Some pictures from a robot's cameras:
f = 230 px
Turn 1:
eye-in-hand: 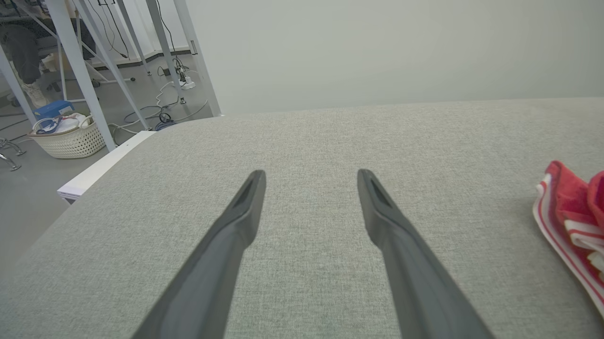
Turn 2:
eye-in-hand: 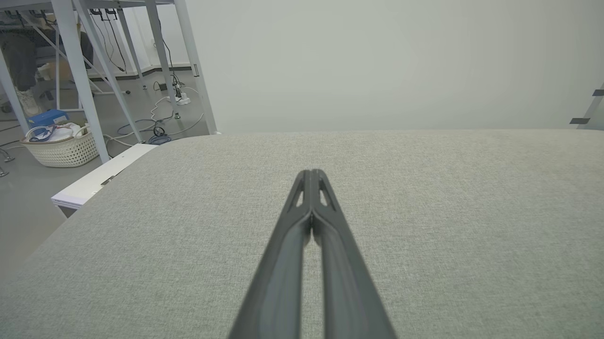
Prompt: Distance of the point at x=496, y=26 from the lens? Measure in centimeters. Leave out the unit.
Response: 56.0

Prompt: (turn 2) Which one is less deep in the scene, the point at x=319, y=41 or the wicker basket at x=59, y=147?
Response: point at x=319, y=41

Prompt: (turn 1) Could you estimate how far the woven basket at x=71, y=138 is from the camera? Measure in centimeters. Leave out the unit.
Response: 103.8

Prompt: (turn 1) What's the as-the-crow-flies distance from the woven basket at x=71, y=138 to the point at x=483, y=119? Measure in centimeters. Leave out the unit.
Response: 153.3

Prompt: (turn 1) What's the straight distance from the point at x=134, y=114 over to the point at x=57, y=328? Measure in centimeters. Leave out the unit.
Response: 165.7

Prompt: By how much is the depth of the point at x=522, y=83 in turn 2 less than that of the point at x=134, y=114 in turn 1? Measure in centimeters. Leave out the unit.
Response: 84.6

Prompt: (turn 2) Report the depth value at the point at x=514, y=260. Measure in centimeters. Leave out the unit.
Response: 21.3

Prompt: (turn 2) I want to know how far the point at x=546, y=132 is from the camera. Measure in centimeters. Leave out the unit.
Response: 45.4

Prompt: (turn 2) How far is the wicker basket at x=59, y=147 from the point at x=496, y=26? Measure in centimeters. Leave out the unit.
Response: 174.9

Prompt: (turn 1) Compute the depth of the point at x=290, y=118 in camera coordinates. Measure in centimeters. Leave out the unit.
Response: 40.2

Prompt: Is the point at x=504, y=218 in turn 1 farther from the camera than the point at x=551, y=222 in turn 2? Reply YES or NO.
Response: NO

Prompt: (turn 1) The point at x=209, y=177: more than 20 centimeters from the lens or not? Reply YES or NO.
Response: YES

